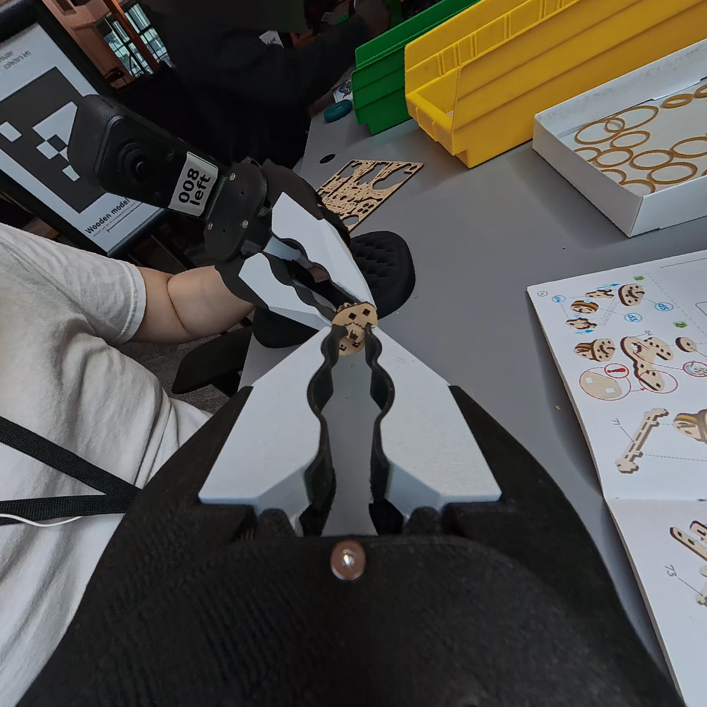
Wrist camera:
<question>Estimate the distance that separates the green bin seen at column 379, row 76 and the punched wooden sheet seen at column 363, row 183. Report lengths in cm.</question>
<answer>22.2 cm</answer>
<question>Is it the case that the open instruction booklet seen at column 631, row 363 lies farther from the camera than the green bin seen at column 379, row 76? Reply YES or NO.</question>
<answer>NO</answer>
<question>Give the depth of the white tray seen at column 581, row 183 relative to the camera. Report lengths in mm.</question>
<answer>262 mm</answer>
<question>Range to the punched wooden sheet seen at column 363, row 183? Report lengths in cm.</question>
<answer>44.5 cm</answer>
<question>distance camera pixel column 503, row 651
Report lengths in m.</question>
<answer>0.041 m</answer>
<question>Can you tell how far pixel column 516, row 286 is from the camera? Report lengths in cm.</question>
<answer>24.0 cm</answer>
